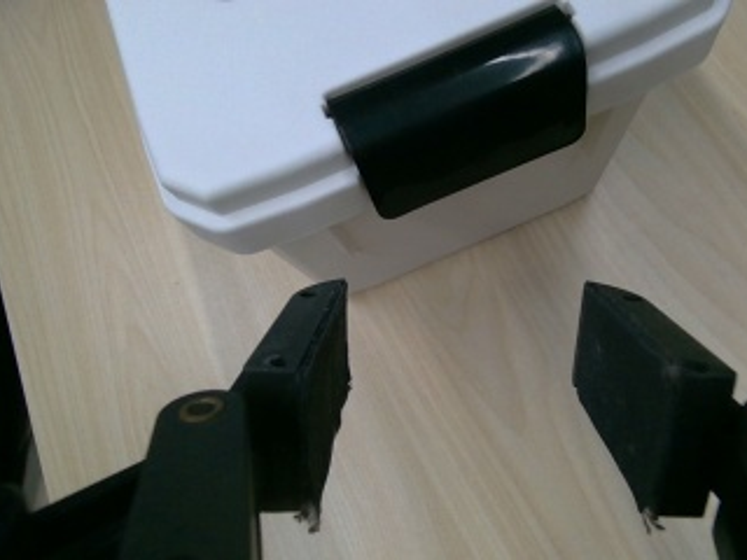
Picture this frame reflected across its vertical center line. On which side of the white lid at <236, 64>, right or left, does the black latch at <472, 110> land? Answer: Left
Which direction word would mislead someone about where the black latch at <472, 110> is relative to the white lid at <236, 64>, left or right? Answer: Left
